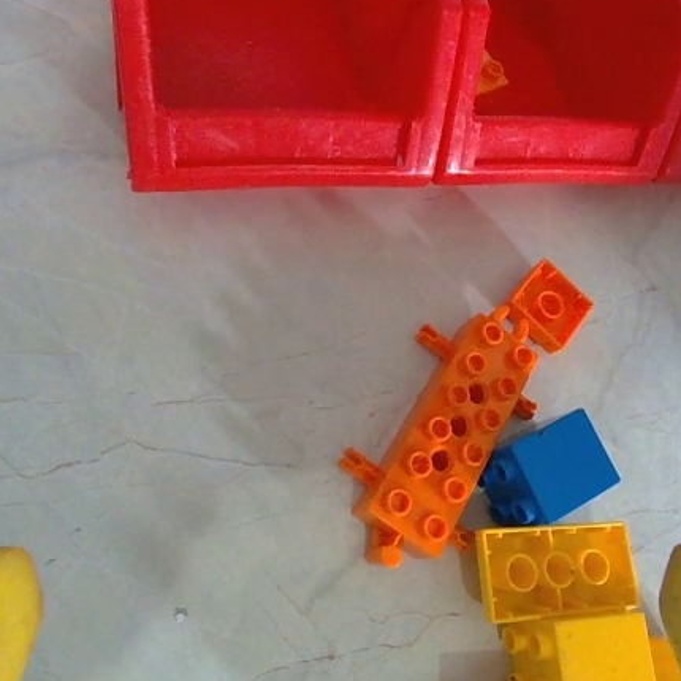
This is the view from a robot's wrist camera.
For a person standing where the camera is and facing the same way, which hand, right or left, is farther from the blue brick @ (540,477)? left
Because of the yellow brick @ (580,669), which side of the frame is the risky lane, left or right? right
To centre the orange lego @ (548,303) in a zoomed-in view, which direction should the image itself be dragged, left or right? left
